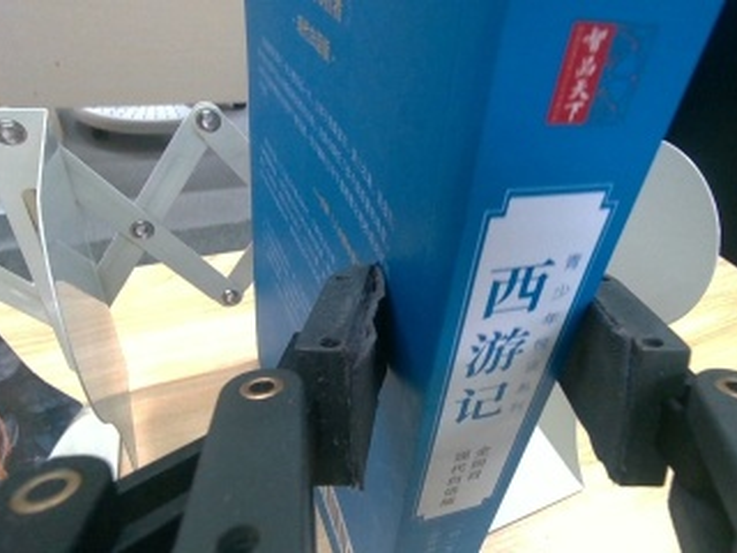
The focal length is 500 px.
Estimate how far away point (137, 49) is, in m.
1.174
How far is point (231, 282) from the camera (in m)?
0.263
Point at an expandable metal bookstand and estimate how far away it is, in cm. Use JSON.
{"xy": [21, 176], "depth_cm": 18.8}
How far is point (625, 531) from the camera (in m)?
0.245
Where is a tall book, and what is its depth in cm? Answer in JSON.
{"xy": [459, 120], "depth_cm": 5.5}
